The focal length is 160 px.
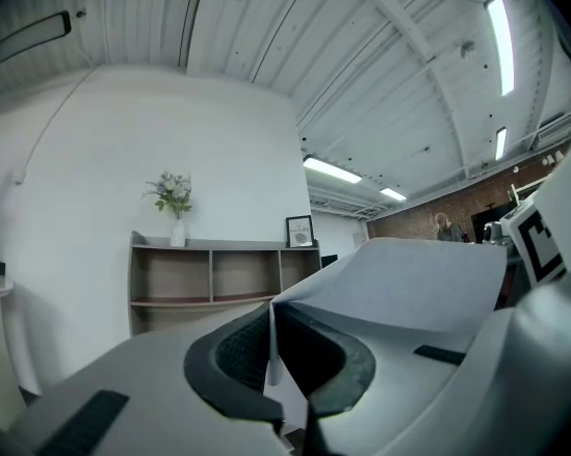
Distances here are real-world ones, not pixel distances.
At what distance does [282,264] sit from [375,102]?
2288mm

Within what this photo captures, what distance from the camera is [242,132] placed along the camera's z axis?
1.006 m

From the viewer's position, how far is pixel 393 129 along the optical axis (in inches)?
79.11

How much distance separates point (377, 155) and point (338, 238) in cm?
266.6

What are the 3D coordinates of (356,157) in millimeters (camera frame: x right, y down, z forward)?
(1346, -1325, 2732)

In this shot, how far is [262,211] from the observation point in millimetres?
927

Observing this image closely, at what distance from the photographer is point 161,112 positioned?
0.722 meters

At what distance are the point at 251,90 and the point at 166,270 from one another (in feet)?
5.381

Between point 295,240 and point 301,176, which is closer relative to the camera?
point 295,240

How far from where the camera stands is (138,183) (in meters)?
0.600

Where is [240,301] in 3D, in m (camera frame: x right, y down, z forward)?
(-0.184, 0.312, 0.610)

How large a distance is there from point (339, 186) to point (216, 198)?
353.5 centimetres

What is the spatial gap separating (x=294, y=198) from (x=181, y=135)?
84.9 centimetres

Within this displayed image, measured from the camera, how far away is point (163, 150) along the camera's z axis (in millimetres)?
697

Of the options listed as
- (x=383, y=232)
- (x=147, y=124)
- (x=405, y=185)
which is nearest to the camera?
(x=147, y=124)

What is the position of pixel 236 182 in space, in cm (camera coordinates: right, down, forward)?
(-28.7, -27.3, 88.5)

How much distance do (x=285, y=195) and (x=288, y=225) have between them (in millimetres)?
216

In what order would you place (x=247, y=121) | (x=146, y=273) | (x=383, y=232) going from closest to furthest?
(x=146, y=273)
(x=247, y=121)
(x=383, y=232)

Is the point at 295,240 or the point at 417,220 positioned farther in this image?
the point at 417,220

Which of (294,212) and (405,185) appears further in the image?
(405,185)

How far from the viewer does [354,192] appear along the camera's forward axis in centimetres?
407.4

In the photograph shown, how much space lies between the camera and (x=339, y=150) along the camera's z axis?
2.532m

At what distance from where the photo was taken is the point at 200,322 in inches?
24.03
